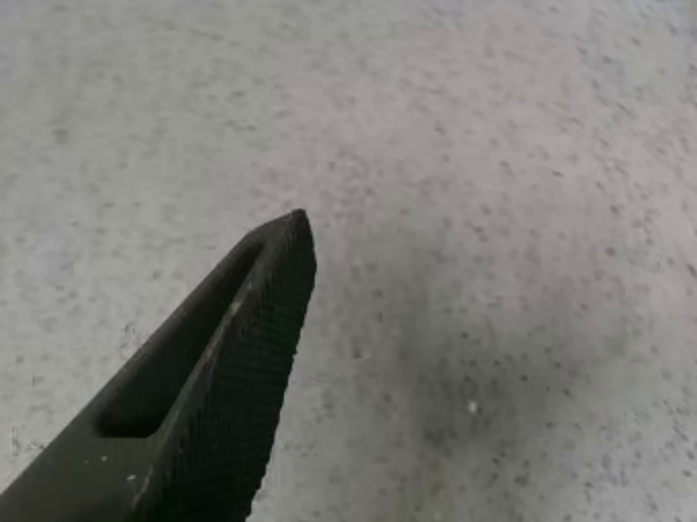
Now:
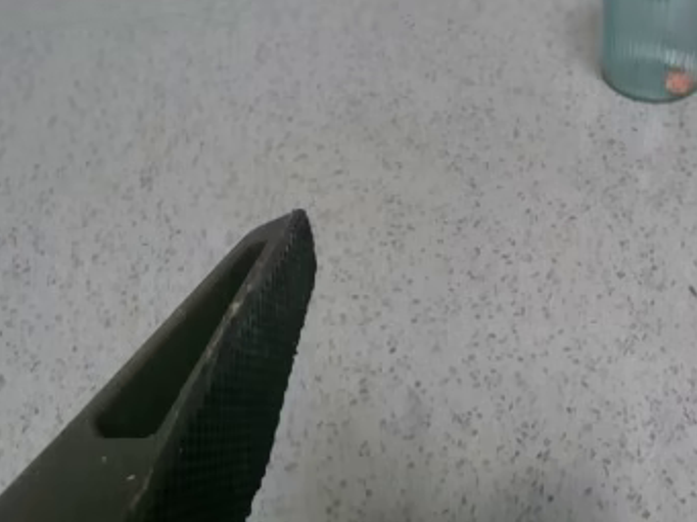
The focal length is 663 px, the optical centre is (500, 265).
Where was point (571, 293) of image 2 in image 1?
[553, 278]
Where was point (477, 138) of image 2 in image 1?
[442, 59]
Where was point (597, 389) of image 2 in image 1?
[580, 400]
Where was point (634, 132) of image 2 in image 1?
[634, 44]
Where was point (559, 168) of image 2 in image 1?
[541, 102]
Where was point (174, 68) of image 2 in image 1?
out of view
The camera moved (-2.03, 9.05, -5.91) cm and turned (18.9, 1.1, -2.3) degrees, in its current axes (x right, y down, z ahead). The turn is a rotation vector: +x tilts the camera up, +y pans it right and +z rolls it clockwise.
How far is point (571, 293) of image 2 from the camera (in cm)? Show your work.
In image 1: (553, 278)
Lens distortion: small
Without the rotation = (553, 278) rotated by (-18.9, -1.1, 2.3) degrees = (538, 508)
Shift in y = 508 - 293 = 215 px
Pixels from centre = 508 - 265 = 243 px
Depth = (focal length × move down - pixels from centre × move ahead) / shift = (663 × 9.05 - 243 × (-5.91)) / 215 = (6000.15 - (-1436.13)) / 215 = 7436.28 / 215 = 34.6 cm
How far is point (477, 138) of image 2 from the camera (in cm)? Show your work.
In image 1: (442, 59)
Lens distortion: small
Without the rotation = (442, 59) rotated by (-18.9, -1.1, 2.3) degrees = (436, 281)
Shift in y = 281 - 138 = 143 px
Pixels from centre = 281 - 265 = 16 px
Depth = (focal length × move down - pixels from centre × move ahead) / shift = (663 × 9.05 - 16 × (-5.91)) / 143 = (6000.15 - (-94.56)) / 143 = 6094.71 / 143 = 42.6 cm
